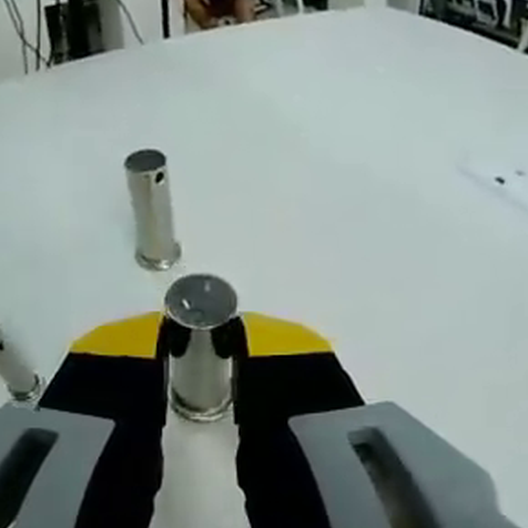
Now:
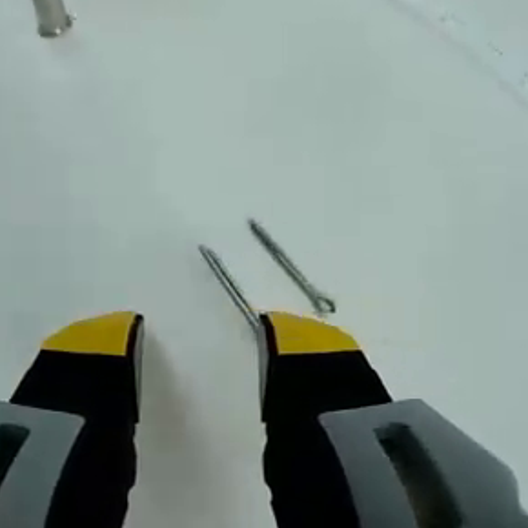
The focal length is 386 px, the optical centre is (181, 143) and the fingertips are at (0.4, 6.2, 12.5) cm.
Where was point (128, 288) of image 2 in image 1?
out of view
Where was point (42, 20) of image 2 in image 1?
[142, 244]
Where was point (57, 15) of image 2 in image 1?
[164, 243]
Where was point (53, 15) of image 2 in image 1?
[159, 243]
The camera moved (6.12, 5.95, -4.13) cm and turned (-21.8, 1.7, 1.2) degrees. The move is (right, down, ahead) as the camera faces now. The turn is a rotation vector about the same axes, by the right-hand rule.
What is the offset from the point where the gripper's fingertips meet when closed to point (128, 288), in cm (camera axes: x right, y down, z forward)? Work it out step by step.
In image 1: out of view, so can't triangulate
Depth ≈ 14.5 cm
Right of the camera ≈ -2.1 cm
Down from the camera ≈ 5.8 cm
Offset = (right, down, depth) − fingertips = (-2.1, 5.8, 14.5) − (0.4, 6.2, 12.5) = (-2.5, -0.4, 2.0) cm
If I closed now, would that point be between the fingertips? no
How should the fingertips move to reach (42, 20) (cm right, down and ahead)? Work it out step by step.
In image 1: (142, 244)
Lens distortion: too large to triangulate
Depth ≈ 24.0 cm
Right of the camera ≈ -9.4 cm
Down from the camera ≈ -8.3 cm
Offset = (right, down, depth) − fingertips = (-9.4, -8.3, 24.0) − (0.4, 6.2, 12.5) = (-9.8, -14.5, 11.5) cm
If I closed now, would that point be between the fingertips? no
